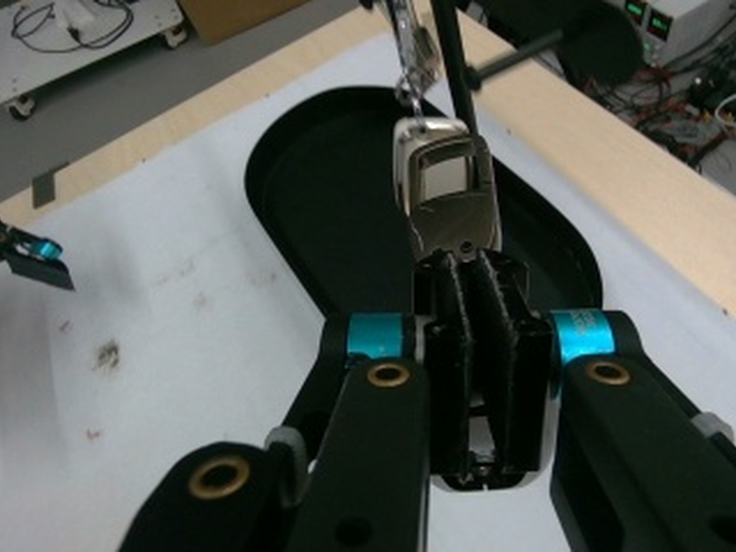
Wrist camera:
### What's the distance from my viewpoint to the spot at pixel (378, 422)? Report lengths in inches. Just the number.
2.4

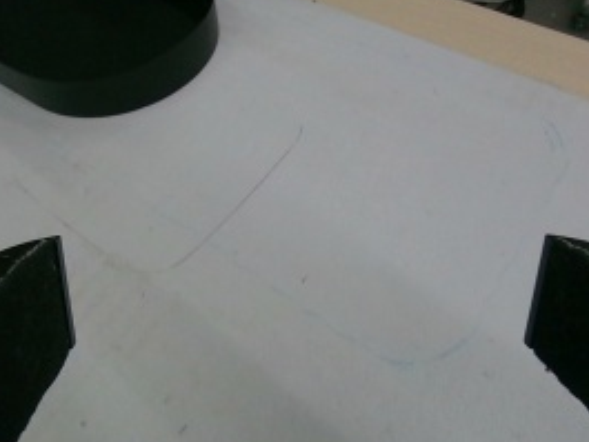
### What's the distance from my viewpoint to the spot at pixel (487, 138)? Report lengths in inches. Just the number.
11.1

